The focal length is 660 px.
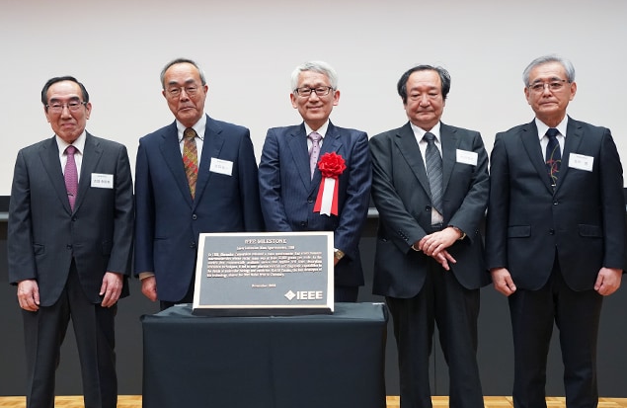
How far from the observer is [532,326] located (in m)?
2.92

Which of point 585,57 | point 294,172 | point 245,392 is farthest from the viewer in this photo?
point 585,57

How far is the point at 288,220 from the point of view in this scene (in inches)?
112

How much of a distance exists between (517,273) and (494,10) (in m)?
2.16

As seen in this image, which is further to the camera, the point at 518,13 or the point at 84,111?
the point at 518,13

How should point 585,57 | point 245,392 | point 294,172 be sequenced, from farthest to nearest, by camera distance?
point 585,57 > point 294,172 > point 245,392

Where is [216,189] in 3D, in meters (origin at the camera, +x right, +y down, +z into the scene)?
(-0.43, -0.07, 2.95)

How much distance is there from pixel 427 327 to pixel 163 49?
106 inches

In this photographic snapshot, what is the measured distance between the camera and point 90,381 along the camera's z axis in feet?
9.80

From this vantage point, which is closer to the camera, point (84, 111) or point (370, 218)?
point (84, 111)

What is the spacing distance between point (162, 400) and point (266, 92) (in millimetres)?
2740

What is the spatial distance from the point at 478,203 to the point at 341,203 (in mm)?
591

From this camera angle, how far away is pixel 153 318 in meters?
2.10

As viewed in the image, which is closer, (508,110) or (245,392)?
(245,392)

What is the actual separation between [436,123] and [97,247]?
1623 millimetres

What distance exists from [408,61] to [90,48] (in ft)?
7.04

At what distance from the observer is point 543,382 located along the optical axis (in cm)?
293

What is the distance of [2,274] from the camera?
4418 mm

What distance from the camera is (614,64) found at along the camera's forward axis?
4.32m

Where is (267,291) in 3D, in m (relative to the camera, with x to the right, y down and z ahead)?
(-0.15, 0.28, 2.11)

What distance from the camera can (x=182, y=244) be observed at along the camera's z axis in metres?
2.91

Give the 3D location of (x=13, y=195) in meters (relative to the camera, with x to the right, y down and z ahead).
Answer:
(-1.35, -0.04, 2.96)

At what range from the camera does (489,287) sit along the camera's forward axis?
4297 mm
